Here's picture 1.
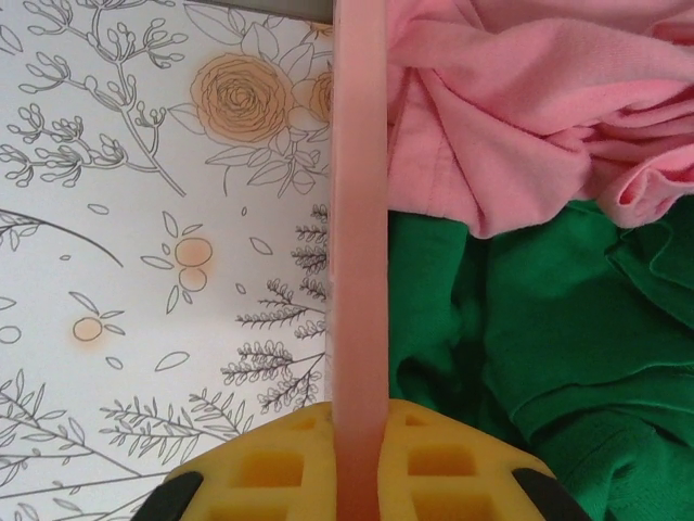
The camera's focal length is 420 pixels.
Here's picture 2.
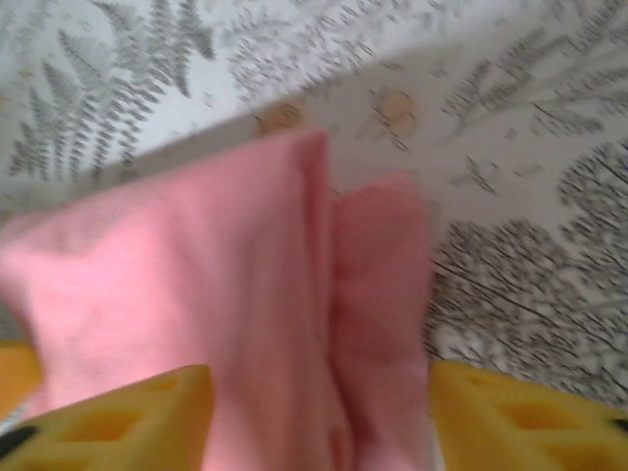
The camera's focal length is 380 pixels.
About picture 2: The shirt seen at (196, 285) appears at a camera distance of 115 millimeters.
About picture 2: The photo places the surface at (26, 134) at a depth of 220 millimeters.
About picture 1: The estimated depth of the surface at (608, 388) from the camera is 122 millimeters.
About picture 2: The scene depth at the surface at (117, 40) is 192 millimeters.
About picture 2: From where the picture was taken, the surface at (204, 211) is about 115 millimeters away.
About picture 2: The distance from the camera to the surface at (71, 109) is 204 millimeters.
